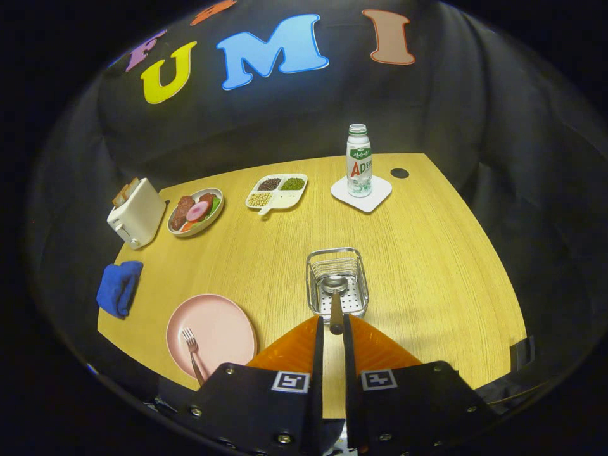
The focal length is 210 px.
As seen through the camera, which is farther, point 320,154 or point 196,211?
point 320,154

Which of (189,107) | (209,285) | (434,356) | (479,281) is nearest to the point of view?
(434,356)

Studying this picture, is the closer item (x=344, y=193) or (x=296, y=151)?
(x=344, y=193)

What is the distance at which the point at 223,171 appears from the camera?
793 mm

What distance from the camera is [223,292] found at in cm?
38.2

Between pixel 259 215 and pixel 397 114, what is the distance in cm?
56.7

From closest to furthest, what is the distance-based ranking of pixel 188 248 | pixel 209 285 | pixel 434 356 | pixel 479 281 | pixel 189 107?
pixel 434 356 < pixel 479 281 < pixel 209 285 < pixel 188 248 < pixel 189 107

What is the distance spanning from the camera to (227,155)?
2.407ft

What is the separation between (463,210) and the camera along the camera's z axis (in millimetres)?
399

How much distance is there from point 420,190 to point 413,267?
270 mm

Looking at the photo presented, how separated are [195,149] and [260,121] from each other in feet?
1.021

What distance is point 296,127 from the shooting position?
2.074ft

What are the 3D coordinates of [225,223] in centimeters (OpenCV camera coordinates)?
(-21.8, -1.4, 54.5)

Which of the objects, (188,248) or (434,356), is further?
(188,248)

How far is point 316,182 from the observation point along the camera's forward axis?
59.7 centimetres

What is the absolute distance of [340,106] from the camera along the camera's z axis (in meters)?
0.555

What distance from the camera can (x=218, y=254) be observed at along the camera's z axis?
46.4 cm

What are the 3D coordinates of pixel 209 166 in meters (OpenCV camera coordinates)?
(-0.403, -0.295, 0.774)

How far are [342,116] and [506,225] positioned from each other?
0.682m

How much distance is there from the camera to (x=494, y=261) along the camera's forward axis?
0.283m

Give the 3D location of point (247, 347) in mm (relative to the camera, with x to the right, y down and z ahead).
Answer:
(-102, 222, 282)

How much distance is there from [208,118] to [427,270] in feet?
2.814

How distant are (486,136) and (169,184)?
134.6 cm
